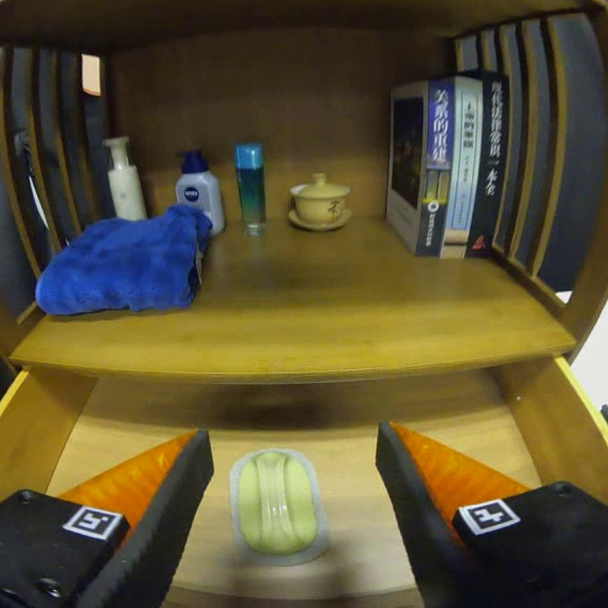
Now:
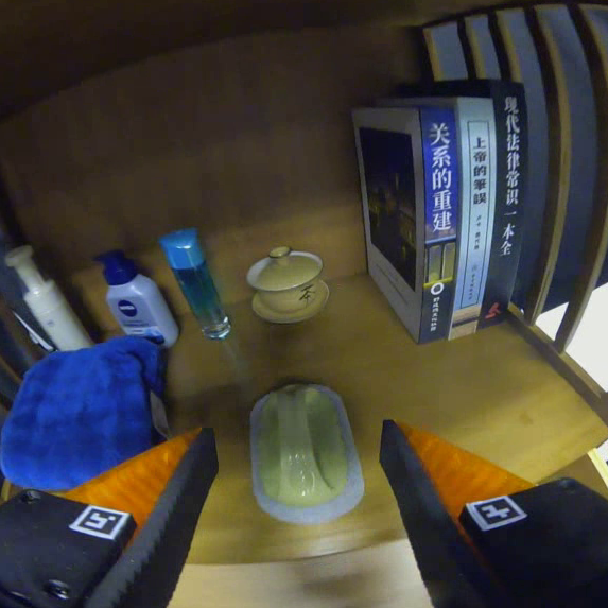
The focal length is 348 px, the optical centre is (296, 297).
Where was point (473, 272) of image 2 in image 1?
[462, 200]
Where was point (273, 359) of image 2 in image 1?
[296, 250]
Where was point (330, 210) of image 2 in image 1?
[364, 159]
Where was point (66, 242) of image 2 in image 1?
[154, 146]
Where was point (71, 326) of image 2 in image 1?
[137, 203]
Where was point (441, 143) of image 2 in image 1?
[442, 102]
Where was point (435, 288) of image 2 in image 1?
[431, 205]
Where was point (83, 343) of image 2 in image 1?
[143, 217]
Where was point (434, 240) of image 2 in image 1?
[433, 166]
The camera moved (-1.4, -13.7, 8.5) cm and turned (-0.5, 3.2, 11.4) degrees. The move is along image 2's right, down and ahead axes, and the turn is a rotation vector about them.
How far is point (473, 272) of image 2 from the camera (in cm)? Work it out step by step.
In image 1: (462, 200)
Lens distortion: too large to triangulate
Estimated depth ≈ 27.4 cm
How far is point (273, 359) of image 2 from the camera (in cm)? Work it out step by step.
In image 1: (296, 250)
Lens distortion: too large to triangulate
Estimated depth ≈ 34.2 cm
